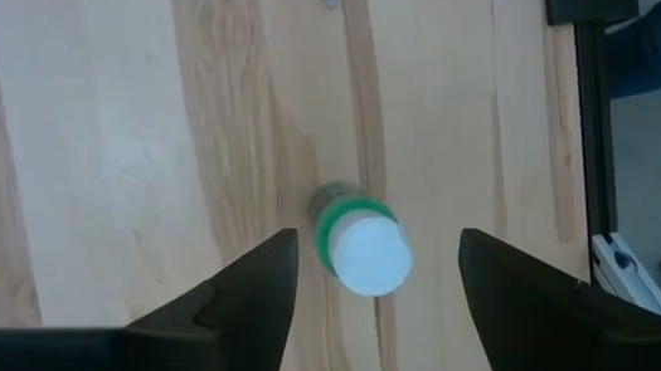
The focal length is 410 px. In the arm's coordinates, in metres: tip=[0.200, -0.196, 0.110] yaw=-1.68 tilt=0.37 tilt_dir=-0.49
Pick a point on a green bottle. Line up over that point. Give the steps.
Green bottle: pixel (361, 244)
Going straight down, the gripper lands at: (368, 232)
Error right in the image ≈ -0.002 m
Error up in the image ≈ -0.004 m
Image right, in the arm's axes = (cos(yaw), sin(yaw)) = (cos(-1.68), sin(-1.68)) = (-0.109, -0.994)
Image up, in the arm's axes = (-sin(yaw), cos(yaw)) = (0.994, -0.109)
Move = error right × image right + error up × image up = -0.002 × (-0.109, -0.994) + (-0.004) × (0.994, -0.109) = (-0.004, 0.002) m
Goal = tip + move = (0.200, -0.196) + (-0.004, 0.002) = (0.196, -0.194) m
Length of the move = √((-0.004)² + 0.002²) = 0.004 m
Lined up before the move (within 0.02 m)? 0.004 < 0.02, so yes
